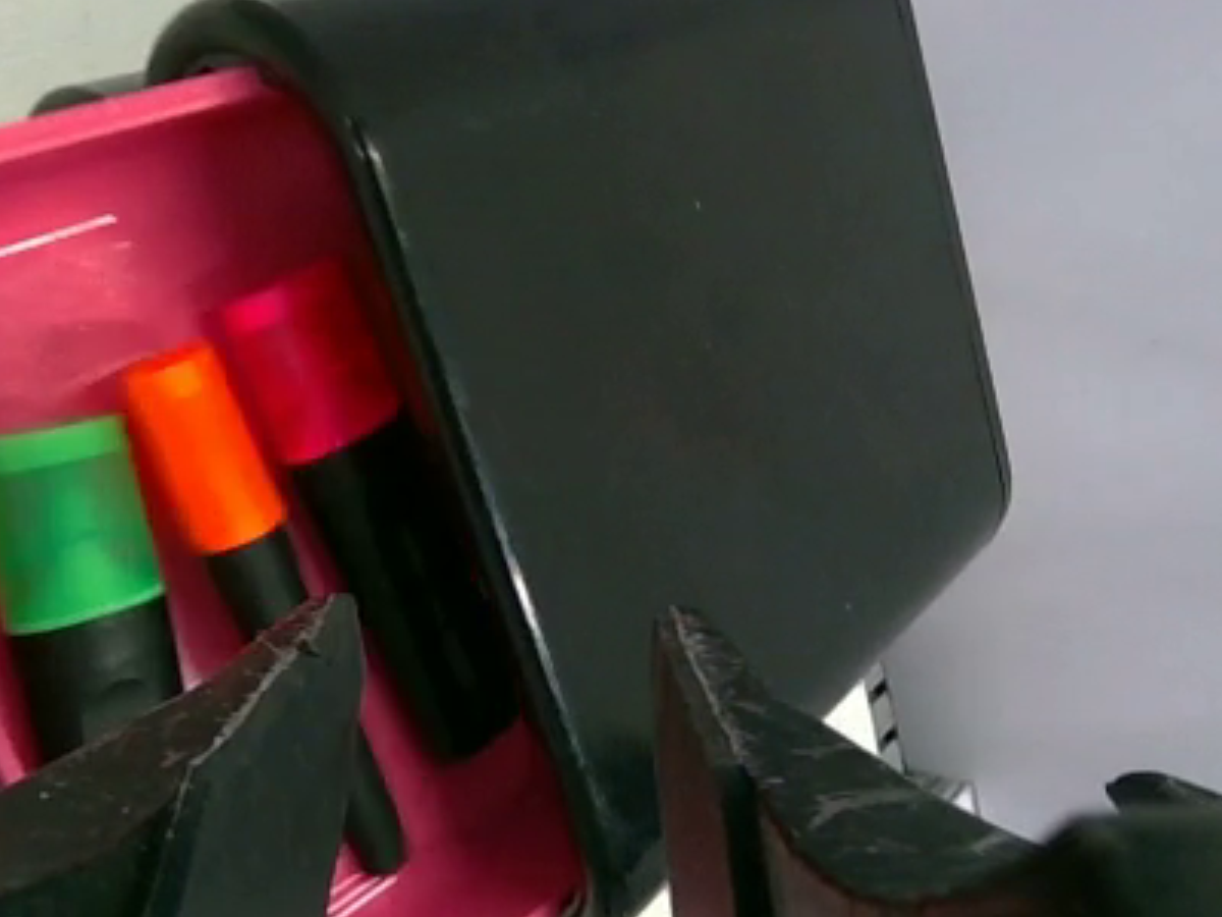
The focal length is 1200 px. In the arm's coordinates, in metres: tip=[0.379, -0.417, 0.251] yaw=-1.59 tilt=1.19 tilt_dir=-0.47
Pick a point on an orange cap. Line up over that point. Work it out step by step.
Orange cap: at (212, 469)
Where the gripper would land: (165, 624)
Gap right in the image ≈ 0.009 m
Gap up in the image ≈ 0.028 m
Image right, in the arm's axes = (cos(yaw), sin(yaw)) = (cos(-1.59), sin(-1.59)) = (-0.019, -1.000)
Image up, in the arm's axes = (-sin(yaw), cos(yaw)) = (1.000, -0.019)
Move = gap right · image right + gap up · image up = 0.009 · (-0.019, -1.000) + 0.028 · (1.000, -0.019) = (0.028, -0.010) m
New position = tip + move = (0.379, -0.417) + (0.028, -0.010) = (0.407, -0.427) m
Length of the move = √(0.028² + (-0.010)²) = 0.030 m
Lined up before moving (within 0.02 m)? 0.030 ≥ 0.02, so no
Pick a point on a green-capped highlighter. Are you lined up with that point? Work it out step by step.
Green-capped highlighter: at (56, 490)
Where the gripper would land: (165, 624)
Gap right in the image ≈ -0.020 m
Gap up in the image ≈ 0.022 m
Image right, in the arm's axes = (cos(yaw), sin(yaw)) = (cos(-1.59), sin(-1.59)) = (-0.019, -1.000)
Image up, in the arm's axes = (-sin(yaw), cos(yaw)) = (1.000, -0.019)
Move = gap right · image right + gap up · image up = -0.020 · (-0.019, -1.000) + 0.022 · (1.000, -0.019) = (0.022, 0.020) m
New position = tip + move = (0.379, -0.417) + (0.022, 0.020) = (0.401, -0.397) m
Length of the move = √(0.022² + 0.020²) = 0.030 m
Lined up (within 0.02 m)? 0.030 ≥ 0.02, so no
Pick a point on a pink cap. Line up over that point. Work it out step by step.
Pink cap: at (307, 359)
Where the gripper would land: (165, 624)
Gap right in the image ≈ 0.026 m
Gap up in the image ≈ 0.051 m
Image right, in the arm's axes = (cos(yaw), sin(yaw)) = (cos(-1.59), sin(-1.59)) = (-0.019, -1.000)
Image up, in the arm's axes = (-sin(yaw), cos(yaw)) = (1.000, -0.019)
Move = gap right · image right + gap up · image up = 0.026 · (-0.019, -1.000) + 0.051 · (1.000, -0.019) = (0.051, -0.027) m
New position = tip + move = (0.379, -0.417) + (0.051, -0.027) = (0.430, -0.444) m
Length of the move = √(0.051² + (-0.027)²) = 0.058 m
Lined up before moving (within 0.02 m)? 0.058 ≥ 0.02, so no
